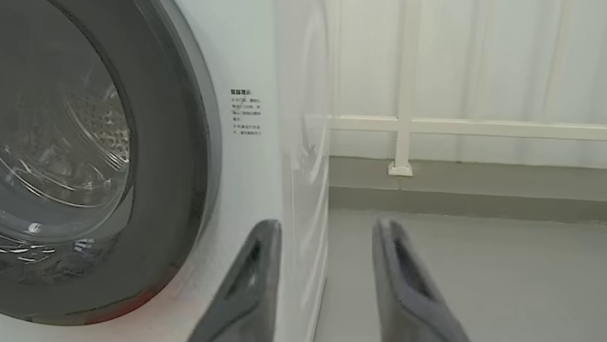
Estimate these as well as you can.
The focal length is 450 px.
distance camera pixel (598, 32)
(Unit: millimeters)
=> The depth is 1127 mm.
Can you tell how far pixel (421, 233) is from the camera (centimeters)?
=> Depth: 115.4 cm.
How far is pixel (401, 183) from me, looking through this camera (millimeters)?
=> It's 1250 mm away.
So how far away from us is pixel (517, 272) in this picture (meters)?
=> It's 0.991 m away.
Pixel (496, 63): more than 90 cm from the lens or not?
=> Yes
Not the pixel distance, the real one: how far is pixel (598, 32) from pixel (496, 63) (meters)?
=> Roughly 0.261 m in a straight line.
